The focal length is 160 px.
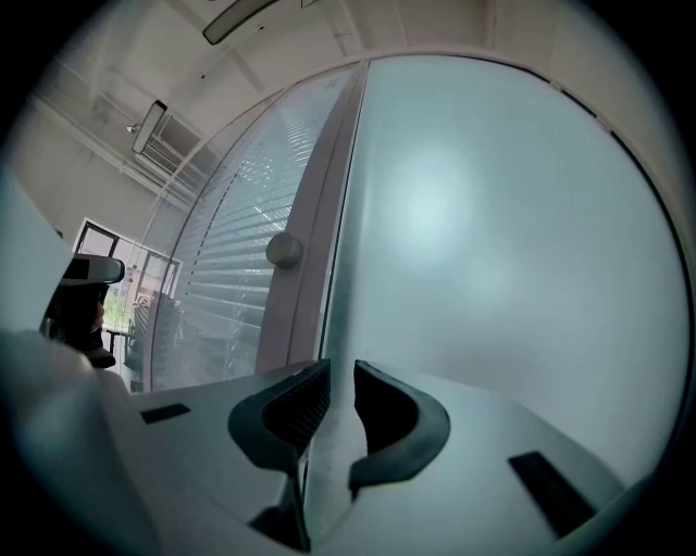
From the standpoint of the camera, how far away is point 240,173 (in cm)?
30.1

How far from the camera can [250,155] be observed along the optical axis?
0.319m

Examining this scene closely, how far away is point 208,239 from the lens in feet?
0.849

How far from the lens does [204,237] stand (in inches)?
10.47

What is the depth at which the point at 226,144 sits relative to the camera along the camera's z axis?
42.6 centimetres

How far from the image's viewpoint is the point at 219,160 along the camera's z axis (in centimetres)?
38.6
